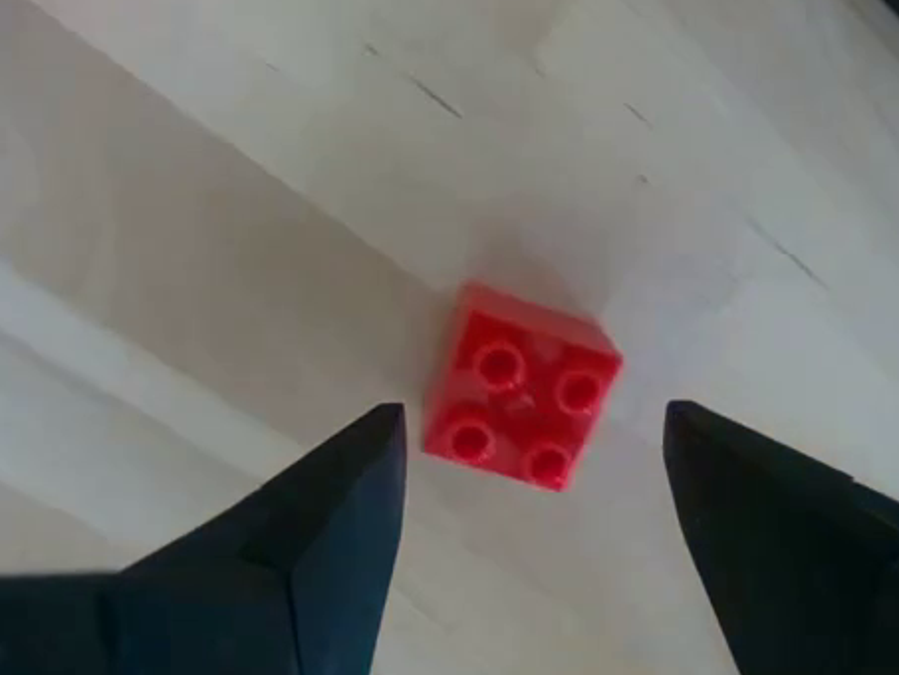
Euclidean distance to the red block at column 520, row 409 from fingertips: 1.8 centimeters
